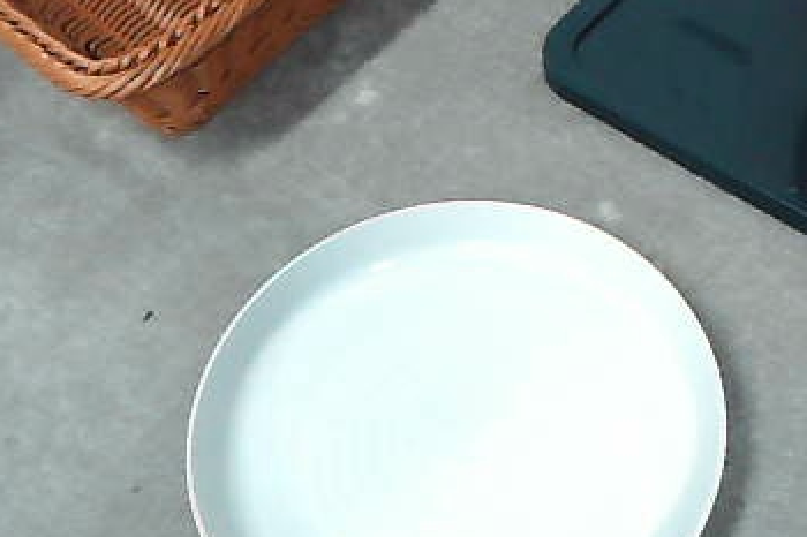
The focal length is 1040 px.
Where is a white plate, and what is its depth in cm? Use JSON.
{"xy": [457, 425], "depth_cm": 37.2}
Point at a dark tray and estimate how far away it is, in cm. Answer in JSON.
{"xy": [692, 49], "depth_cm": 43.3}
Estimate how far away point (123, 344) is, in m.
0.42
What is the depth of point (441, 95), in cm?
45.0
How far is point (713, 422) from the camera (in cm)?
34.2
